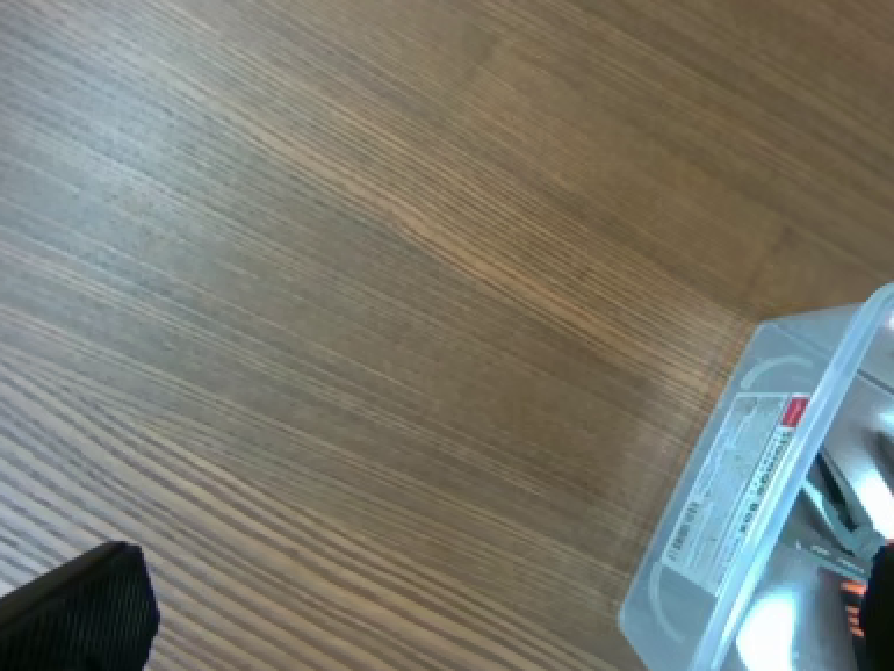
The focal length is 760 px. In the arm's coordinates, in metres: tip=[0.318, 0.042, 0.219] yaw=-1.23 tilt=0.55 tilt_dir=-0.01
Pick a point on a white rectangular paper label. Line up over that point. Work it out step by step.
White rectangular paper label: pixel (762, 416)
Where the gripper would land: (399, 424)
Offset right in the image ≈ 0.136 m
Offset up in the image ≈ 0.006 m
Image right, in the arm's axes = (cos(yaw), sin(yaw)) = (cos(-1.23), sin(-1.23)) = (0.334, -0.942)
Image up, in the arm's axes = (-sin(yaw), cos(yaw)) = (0.942, 0.334)
Move = offset right × image right + offset up × image up = 0.136 × (0.334, -0.942) + 0.006 × (0.942, 0.334) = (0.051, -0.126) m
Goal = tip + move = (0.318, 0.042) + (0.051, -0.126) = (0.369, -0.084) m
Distance to move = √(0.051² + (-0.126)²) = 0.136 m
Lined up before the move (within 0.02 m)? 0.136 ≥ 0.02, so no
